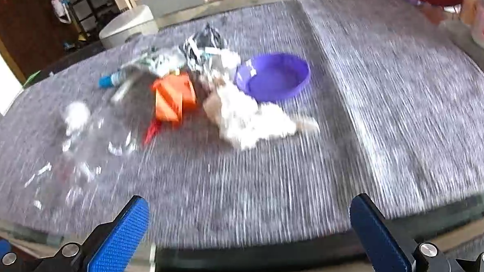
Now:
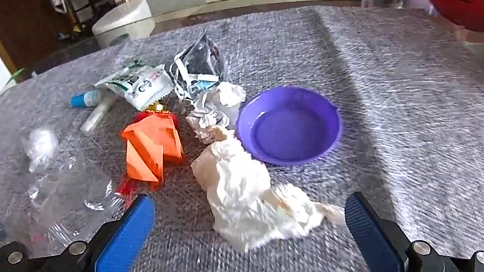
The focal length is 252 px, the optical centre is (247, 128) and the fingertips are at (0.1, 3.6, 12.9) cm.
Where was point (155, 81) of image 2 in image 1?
[172, 57]
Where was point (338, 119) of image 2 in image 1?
[308, 69]
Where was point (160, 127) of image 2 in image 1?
[180, 82]
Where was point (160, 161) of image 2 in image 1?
[180, 104]
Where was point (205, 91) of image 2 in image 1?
[211, 59]
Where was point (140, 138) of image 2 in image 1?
[166, 88]
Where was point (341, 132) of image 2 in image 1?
[310, 77]
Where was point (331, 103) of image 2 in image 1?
[304, 62]
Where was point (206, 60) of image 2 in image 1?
[211, 41]
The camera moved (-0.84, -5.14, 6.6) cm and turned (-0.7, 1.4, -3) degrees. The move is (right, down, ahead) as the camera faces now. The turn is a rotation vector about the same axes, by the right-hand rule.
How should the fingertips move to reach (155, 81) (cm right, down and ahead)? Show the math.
In image 1: (172, 57)
Lens distortion: too large to triangulate
Depth by eye ≈ 22.0 cm
Right of the camera ≈ -8.5 cm
Down from the camera ≈ -4.4 cm
From the fingertips = (right, down, depth) - fingertips = (-8.5, -4.4, 22.0) - (0.1, 3.6, 12.9) = (-8.6, -8.0, 9.1) cm
Is that point where the fingertips would close? no
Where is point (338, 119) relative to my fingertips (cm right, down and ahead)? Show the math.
In image 1: (308, 69)
Lens distortion: small
Without the rotation = (308, 69) rotated by (0.7, -1.4, 3) degrees = (305, 69)
Shift in y = 69 - 119 = -50 px
Pixels from centre = 69 - 128 = -59 px
Depth = (focal length * move down - pixels from centre * move ahead) / shift = (252 * (-5.14) - (-59) * 6.6) / (-50) = (-1295.28 - (-389.4)) / (-50) = -905.88 / (-50) = 18.1 cm
Right of the camera ≈ 6.9 cm
Down from the camera ≈ -0.7 cm
From the fingertips = (right, down, depth) - fingertips = (6.9, -0.7, 18.1) - (0.1, 3.6, 12.9) = (6.8, -4.3, 5.2) cm
Is that point where the fingertips would close? no
